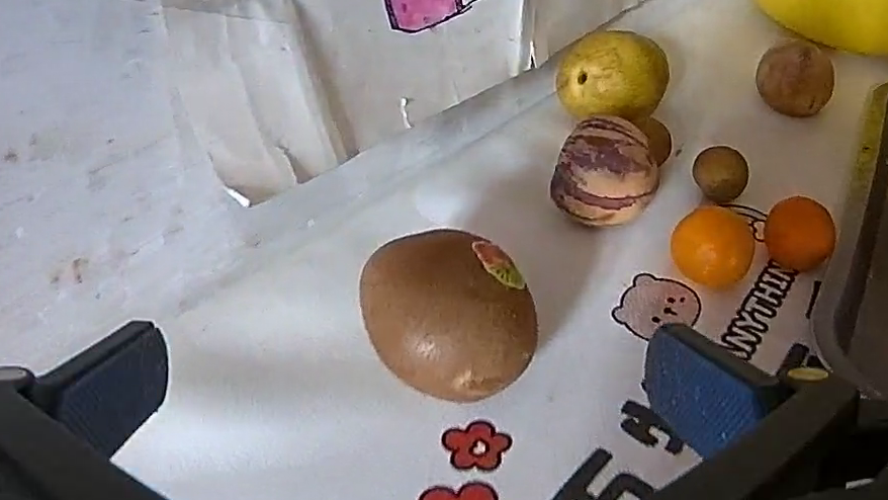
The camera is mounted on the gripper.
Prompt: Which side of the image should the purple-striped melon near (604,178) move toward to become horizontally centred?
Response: Left

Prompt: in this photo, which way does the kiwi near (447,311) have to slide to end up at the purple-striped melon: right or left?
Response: Right

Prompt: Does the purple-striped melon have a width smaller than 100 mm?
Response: Yes

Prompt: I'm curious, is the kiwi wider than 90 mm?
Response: No

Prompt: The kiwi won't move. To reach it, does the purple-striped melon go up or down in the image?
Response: Down

